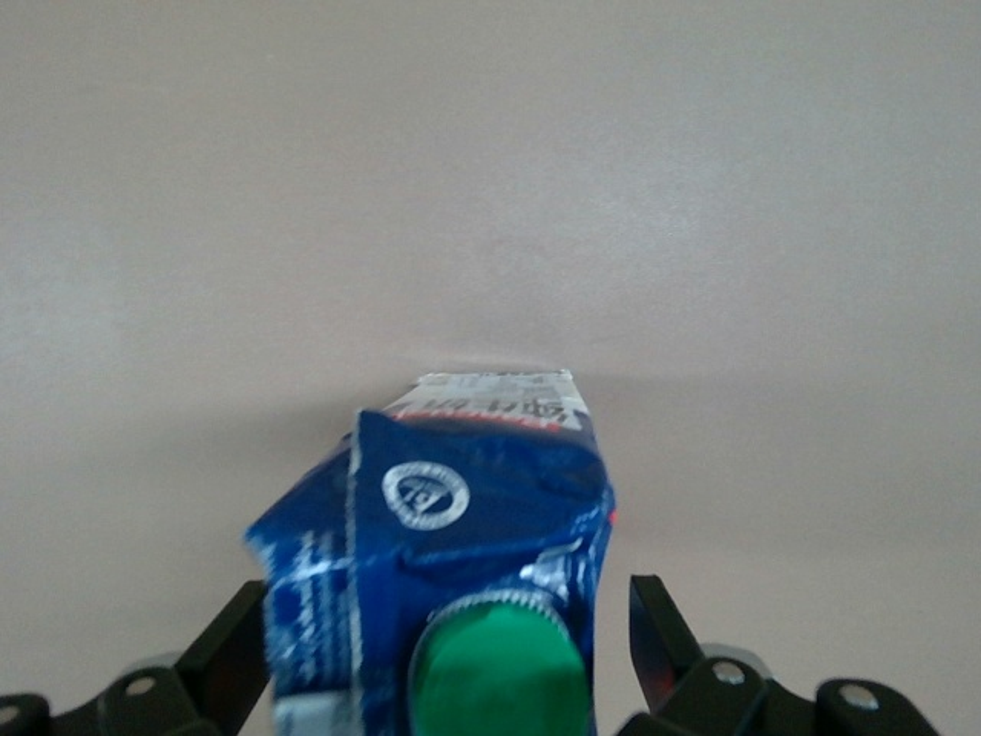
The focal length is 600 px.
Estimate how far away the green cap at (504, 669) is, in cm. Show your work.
True span ≈ 3.0 cm
Endpoints: (414, 669), (583, 669)
Span in the image = 583 − 414 = 169 px
Depth = focal length × true span / span in the image = 600 × 3.0 / 169 = 10.7 cm
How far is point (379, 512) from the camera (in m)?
0.112
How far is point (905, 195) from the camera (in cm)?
27.7
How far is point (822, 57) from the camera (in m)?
0.273
